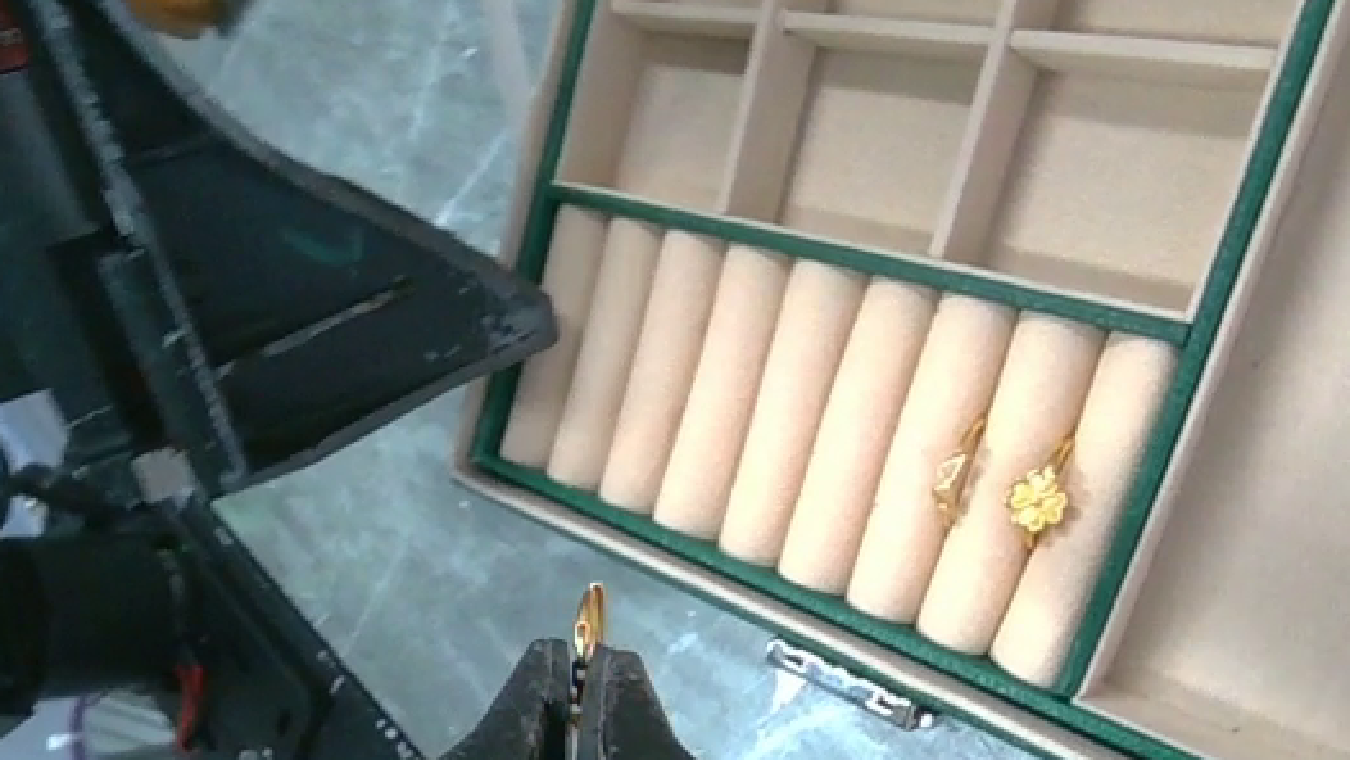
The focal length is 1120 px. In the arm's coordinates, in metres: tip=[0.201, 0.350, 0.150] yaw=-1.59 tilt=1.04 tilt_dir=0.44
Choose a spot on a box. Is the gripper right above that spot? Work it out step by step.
Box: at (1107, 258)
Where the gripper would land: (862, 639)
Error right in the picture ≈ 0.041 m
Error up in the picture ≈ 0.071 m
Picture right, in the arm's axes = (cos(yaw), sin(yaw)) = (cos(-1.59), sin(-1.59)) = (-0.019, -1.000)
Picture up, in the arm's axes = (-sin(yaw), cos(yaw)) = (1.000, -0.019)
Move = error right × picture right + error up × picture up = 0.041 × (-0.019, -1.000) + 0.071 × (1.000, -0.019) = (0.070, -0.042) m
Goal = tip + move = (0.201, 0.350) + (0.070, -0.042) = (0.271, 0.308) m
Length of the move = √(0.070² + (-0.042)²) = 0.082 m
Lined up (within 0.02 m)? 0.082 ≥ 0.02, so no
